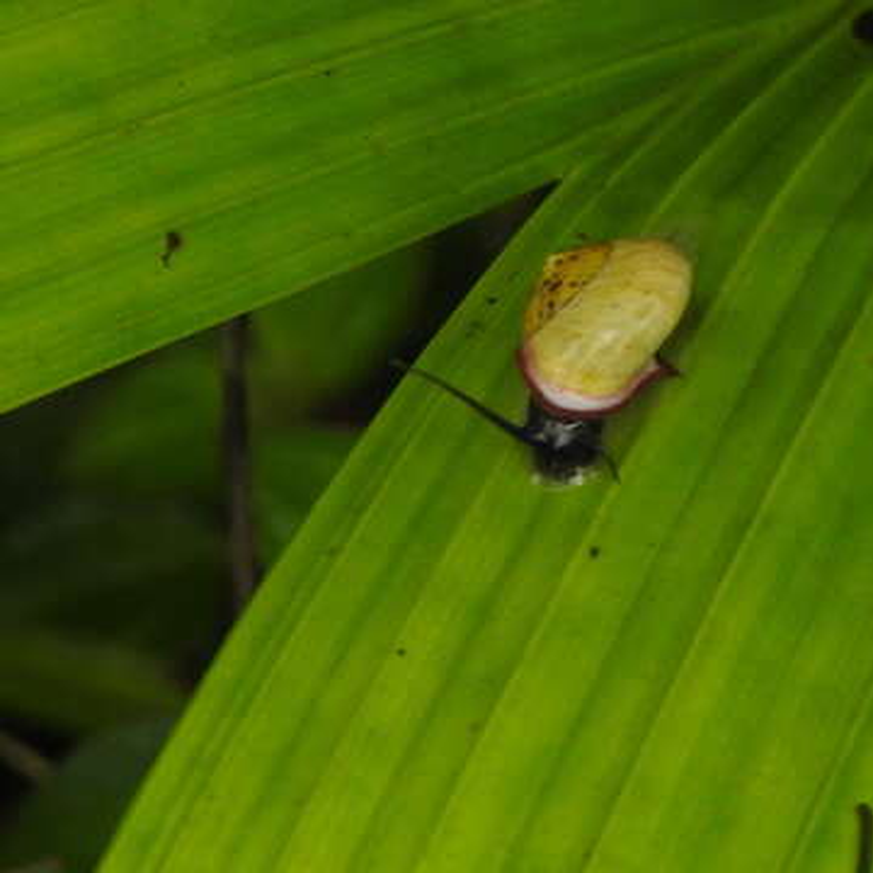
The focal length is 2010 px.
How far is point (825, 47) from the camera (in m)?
0.23
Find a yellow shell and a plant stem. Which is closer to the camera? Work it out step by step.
Yellow shell: at (602, 323), depth: about 21.6 cm
Plant stem: at (238, 459), depth: about 25.7 cm
Depths: 21.6 < 25.7
Answer: yellow shell
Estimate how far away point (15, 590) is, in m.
0.34
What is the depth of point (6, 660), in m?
0.32
